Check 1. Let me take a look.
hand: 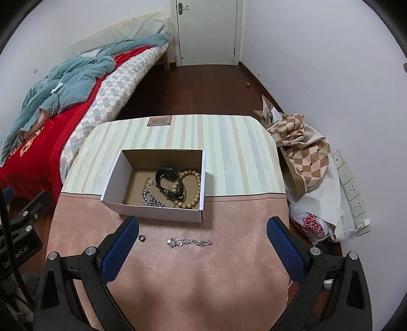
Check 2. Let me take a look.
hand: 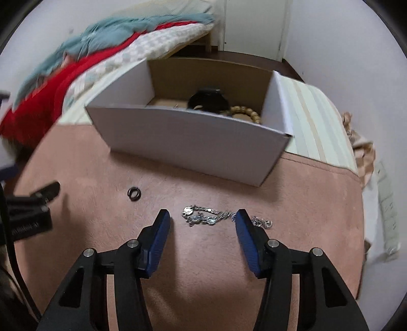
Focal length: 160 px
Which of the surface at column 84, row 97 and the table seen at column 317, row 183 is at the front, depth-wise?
the table seen at column 317, row 183
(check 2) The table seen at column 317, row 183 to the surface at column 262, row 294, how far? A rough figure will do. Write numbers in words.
five inches
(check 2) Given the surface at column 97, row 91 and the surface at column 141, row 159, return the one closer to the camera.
the surface at column 141, row 159
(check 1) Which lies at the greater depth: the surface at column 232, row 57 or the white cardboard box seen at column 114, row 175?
the surface at column 232, row 57
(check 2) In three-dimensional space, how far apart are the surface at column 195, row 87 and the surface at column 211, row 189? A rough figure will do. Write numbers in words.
six inches
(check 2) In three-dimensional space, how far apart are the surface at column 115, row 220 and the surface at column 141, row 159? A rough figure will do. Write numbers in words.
three inches
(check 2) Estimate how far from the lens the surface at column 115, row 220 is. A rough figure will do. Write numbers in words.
five inches
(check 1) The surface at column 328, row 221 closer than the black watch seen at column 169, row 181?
no
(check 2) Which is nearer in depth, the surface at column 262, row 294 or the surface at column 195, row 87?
the surface at column 262, row 294
